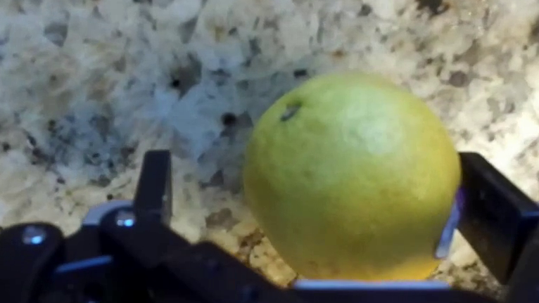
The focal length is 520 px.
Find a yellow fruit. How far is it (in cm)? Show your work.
Pixel: (352, 169)
Edges: (243, 172), (461, 180)
Apparent span = √((461 - 243)² + (180 - 172)²) = 218 px
True span ≈ 5.6 cm
Distance from the camera = focal length · true span / apparent span = 520 · 5.6 / 218 = 13.4 cm
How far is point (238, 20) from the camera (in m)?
0.153
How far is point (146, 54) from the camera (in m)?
0.155
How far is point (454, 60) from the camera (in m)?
0.162
